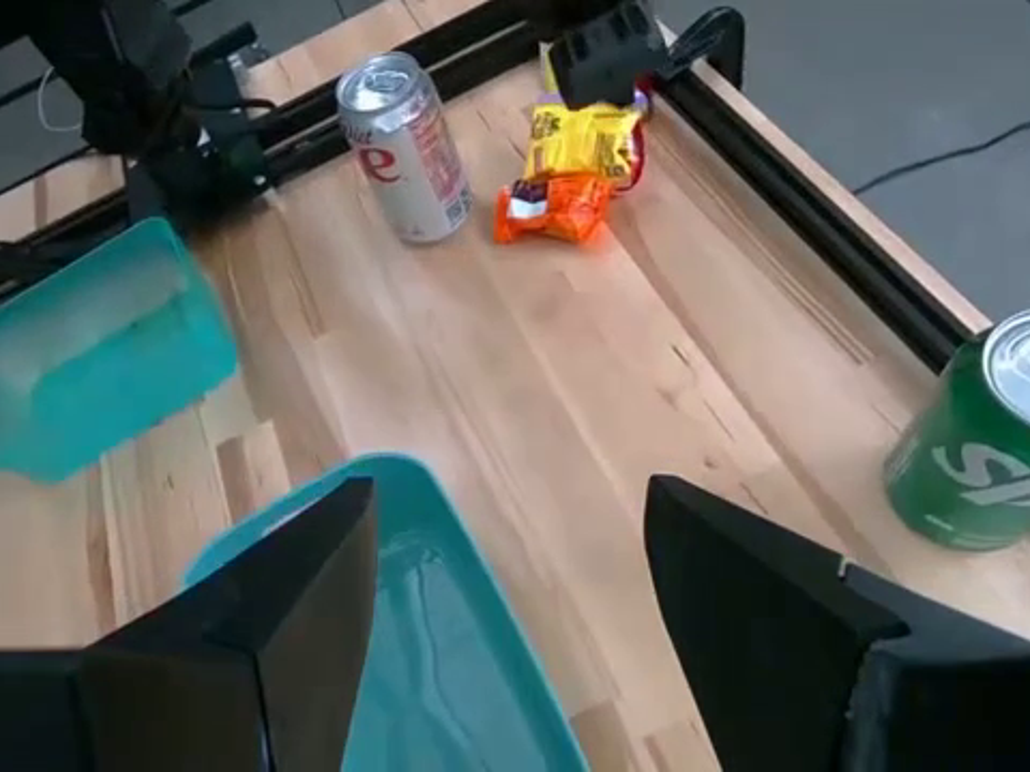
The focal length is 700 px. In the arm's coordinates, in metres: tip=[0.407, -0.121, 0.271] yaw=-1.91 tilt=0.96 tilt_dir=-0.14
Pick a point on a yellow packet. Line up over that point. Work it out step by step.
Yellow packet: at (582, 138)
Spot straight below the gripper: (631, 726)
Error right in the picture ≈ 0.018 m, ignoring height (the point only appears left of the landing spot because of the viewpoint)
Error up in the picture ≈ 0.368 m
Picture right, in the arm's axes = (cos(yaw), sin(yaw)) = (cos(-1.91), sin(-1.91)) = (-0.333, -0.943)
Picture up, in the arm's axes = (-sin(yaw), cos(yaw)) = (0.943, -0.333)
Move = error right × picture right + error up × picture up = 0.018 × (-0.333, -0.943) + 0.368 × (0.943, -0.333) = (0.341, -0.140) m
Target = tip + move = (0.407, -0.121) + (0.341, -0.140) = (0.748, -0.261) m
Distance to move = √(0.341² + (-0.140)²) = 0.369 m
Lined up already (within 0.02 m)? 0.369 ≥ 0.02, so no
